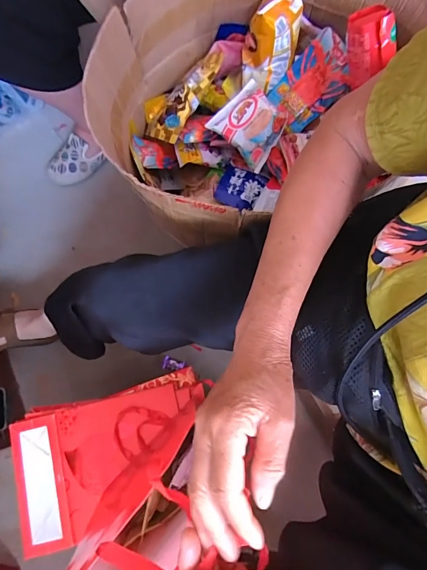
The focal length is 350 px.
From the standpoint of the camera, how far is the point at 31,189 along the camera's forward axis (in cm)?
94.1

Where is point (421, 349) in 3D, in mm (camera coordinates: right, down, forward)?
(154, 48, 262)

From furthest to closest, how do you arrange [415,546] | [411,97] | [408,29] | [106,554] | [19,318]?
[19,318] > [408,29] > [415,546] > [106,554] > [411,97]

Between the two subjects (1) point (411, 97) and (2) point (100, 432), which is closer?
(1) point (411, 97)

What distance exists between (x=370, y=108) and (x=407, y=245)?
0.363 ft

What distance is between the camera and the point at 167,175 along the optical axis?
71.5cm

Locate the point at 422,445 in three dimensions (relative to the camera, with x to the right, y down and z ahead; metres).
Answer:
(0.181, 0.139, 0.307)

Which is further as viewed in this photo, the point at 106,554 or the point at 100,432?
the point at 100,432

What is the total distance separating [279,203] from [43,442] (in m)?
0.508

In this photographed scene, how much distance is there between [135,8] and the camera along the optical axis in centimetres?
51.4

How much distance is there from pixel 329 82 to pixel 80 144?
573 millimetres

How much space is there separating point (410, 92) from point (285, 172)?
1.391ft

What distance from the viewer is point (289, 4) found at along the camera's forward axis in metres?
0.585

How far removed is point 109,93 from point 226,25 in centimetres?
27.4

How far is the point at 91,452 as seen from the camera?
0.550 meters

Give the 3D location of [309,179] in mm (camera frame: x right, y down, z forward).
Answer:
(88, -97, 325)

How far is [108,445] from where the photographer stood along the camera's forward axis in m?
0.550

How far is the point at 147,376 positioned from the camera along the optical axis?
2.545 feet

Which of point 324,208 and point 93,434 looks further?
point 93,434

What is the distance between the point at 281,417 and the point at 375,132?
0.229m

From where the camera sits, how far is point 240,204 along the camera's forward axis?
63.9cm

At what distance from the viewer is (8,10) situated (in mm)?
533

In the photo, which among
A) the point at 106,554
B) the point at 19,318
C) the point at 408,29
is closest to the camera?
the point at 106,554
